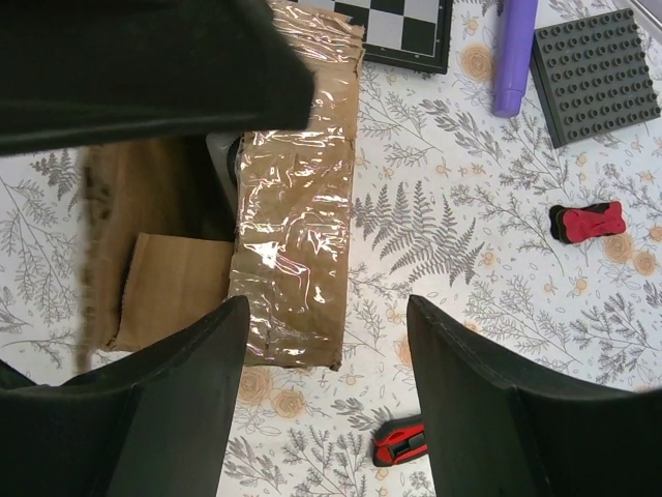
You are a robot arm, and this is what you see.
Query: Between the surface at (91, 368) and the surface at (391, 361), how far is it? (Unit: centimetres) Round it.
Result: 28 centimetres
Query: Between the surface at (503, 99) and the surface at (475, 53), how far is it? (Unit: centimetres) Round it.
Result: 7 centimetres
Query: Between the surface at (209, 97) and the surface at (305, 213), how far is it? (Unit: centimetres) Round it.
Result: 10 centimetres
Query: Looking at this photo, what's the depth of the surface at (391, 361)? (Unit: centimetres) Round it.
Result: 41 centimetres
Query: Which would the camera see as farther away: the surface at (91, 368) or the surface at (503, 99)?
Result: the surface at (503, 99)
